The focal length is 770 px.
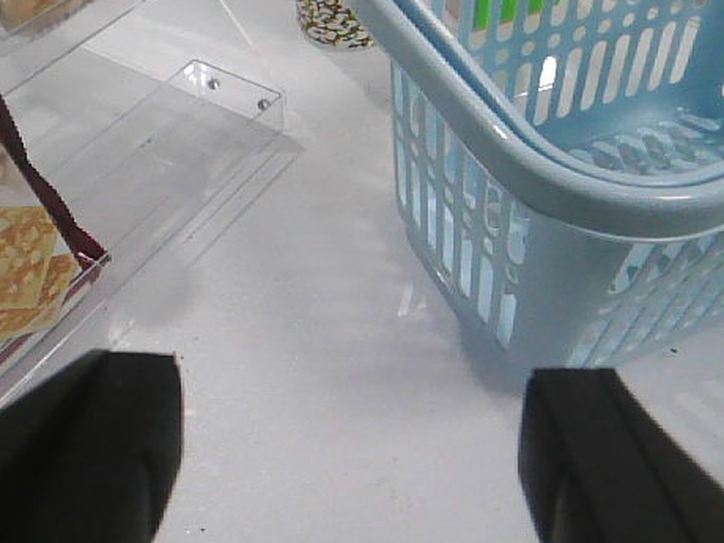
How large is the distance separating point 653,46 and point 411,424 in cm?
30.1

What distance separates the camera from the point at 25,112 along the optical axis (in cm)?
56.3

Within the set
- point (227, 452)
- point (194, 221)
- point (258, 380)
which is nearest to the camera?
point (227, 452)

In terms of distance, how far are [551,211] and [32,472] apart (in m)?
0.214

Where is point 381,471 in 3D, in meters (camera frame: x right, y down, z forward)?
(0.010, 0.099, 0.391)

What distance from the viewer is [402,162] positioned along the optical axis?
44.1cm

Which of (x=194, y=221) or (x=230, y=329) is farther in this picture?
(x=194, y=221)

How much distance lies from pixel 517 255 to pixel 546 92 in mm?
195

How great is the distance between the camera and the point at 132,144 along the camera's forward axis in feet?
1.782

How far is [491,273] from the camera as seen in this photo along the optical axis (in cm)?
38.6

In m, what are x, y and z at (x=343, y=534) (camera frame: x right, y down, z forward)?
(-0.009, 0.123, 0.371)

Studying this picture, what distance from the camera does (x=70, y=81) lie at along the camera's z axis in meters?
0.588

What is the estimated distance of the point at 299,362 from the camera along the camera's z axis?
430mm

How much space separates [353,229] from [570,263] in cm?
20.3

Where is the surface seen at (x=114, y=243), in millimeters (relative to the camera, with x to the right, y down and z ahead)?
(-155, -18, 483)

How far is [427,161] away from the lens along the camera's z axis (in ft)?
1.311

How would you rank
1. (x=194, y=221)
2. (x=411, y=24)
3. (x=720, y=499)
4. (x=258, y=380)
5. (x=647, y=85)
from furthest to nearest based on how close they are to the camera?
(x=647, y=85) > (x=194, y=221) > (x=258, y=380) > (x=411, y=24) > (x=720, y=499)

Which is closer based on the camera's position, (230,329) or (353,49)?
(230,329)

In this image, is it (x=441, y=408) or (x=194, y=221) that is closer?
(x=441, y=408)

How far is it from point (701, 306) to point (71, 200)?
0.386 m

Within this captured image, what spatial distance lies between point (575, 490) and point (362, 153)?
0.464 m

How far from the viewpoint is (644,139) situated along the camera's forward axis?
542 mm

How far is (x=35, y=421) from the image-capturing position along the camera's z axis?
0.293ft
